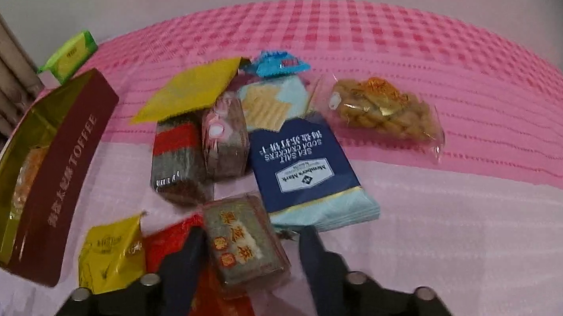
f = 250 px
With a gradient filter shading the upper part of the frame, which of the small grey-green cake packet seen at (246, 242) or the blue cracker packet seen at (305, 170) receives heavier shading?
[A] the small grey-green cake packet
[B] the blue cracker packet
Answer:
[B]
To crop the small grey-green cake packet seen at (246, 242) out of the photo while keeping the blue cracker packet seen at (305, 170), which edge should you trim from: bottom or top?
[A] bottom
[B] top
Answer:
[A]
